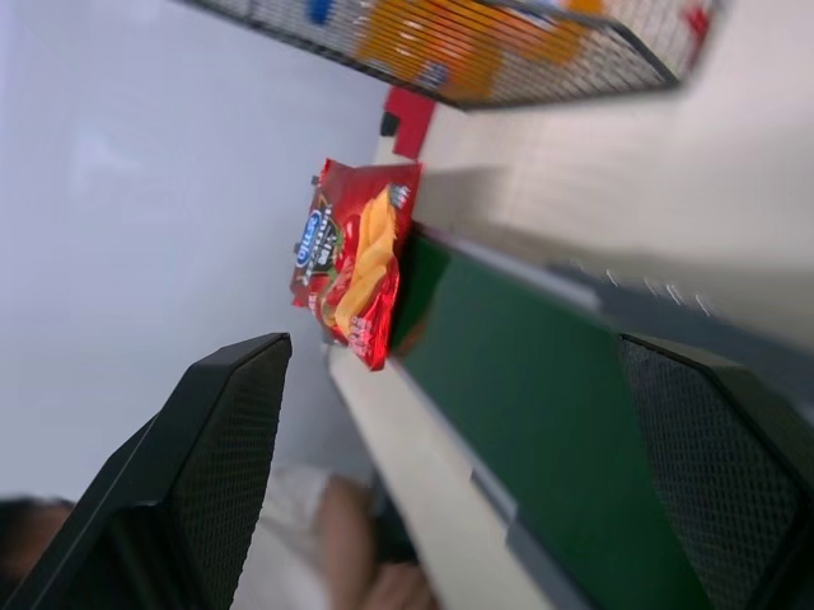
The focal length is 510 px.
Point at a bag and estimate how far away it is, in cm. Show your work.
Position in the image: (352, 259)
Edges: (334, 340), (366, 167)
Span in the image = sqrt((366 - 334)^2 + (340 - 167)^2) = 176 px
Real span: about 13.8 cm
Distance from the camera = focal length * real span / span in the image = 510 * 13.8 / 176 = 40.0 cm
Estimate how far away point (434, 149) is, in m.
0.519
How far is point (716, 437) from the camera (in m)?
0.071
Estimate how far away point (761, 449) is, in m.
0.062
